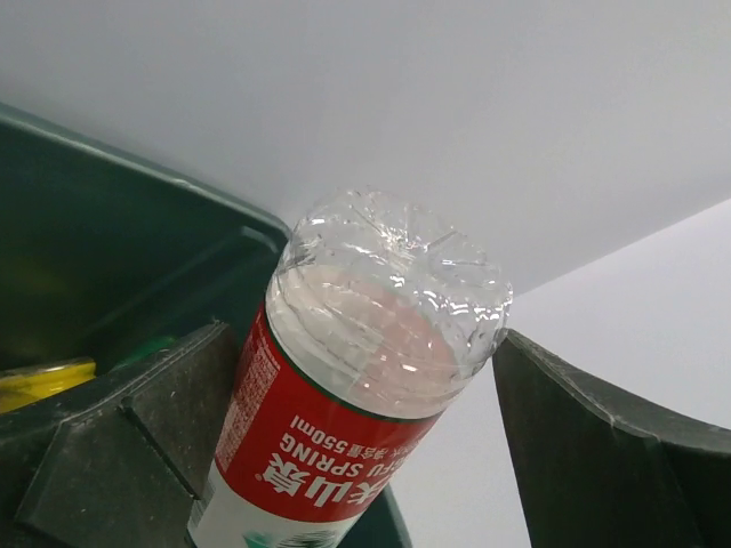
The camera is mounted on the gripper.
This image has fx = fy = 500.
The point at (563, 515) appears at a camera distance of 89 millimetres.
The point at (235, 140) appears at a camera distance of 301 millimetres.
The point at (34, 424) appears at a camera distance of 75 millimetres.
